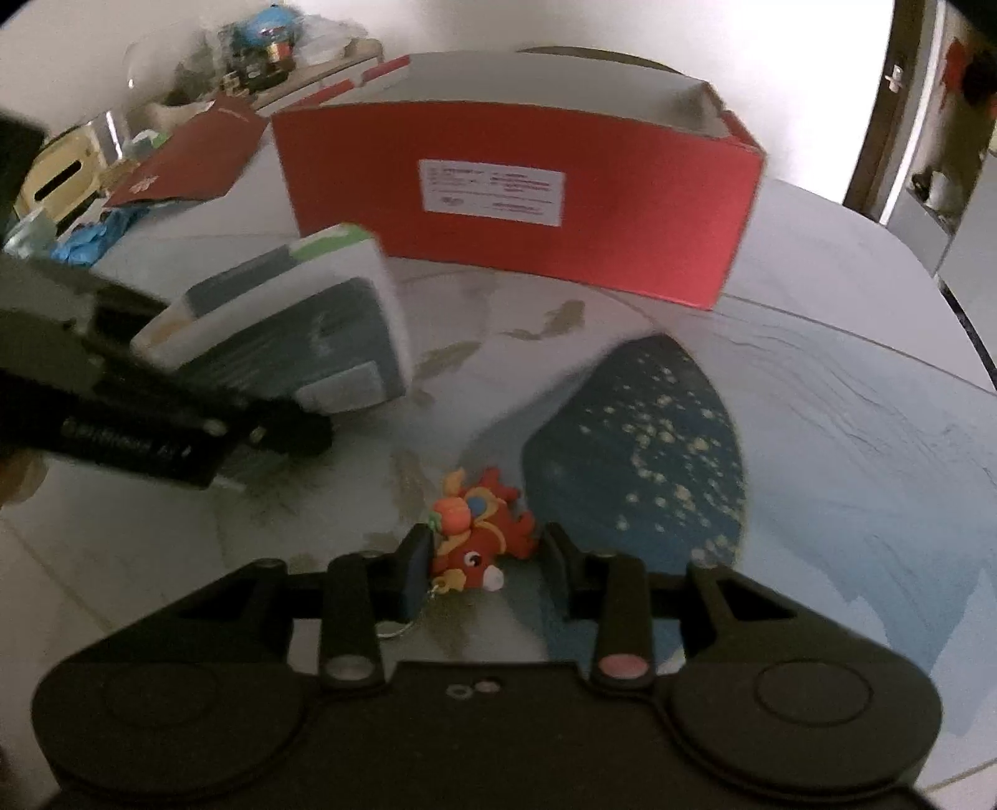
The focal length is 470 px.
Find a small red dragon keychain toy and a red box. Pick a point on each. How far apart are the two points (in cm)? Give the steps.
Small red dragon keychain toy: pixel (475, 521), depth ≈ 14.6 cm
Red box: pixel (614, 176), depth ≈ 20.2 cm
Offset across the image ≈ 16.9 cm
Depth offset = 20.2 − 14.6 = 5.6 cm
Distance = √(offset across the image² + depth offset²) = √(16.9² + 5.6²) = 17.8 cm
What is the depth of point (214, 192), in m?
0.391
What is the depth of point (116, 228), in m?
0.365
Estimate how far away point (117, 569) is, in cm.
16.0
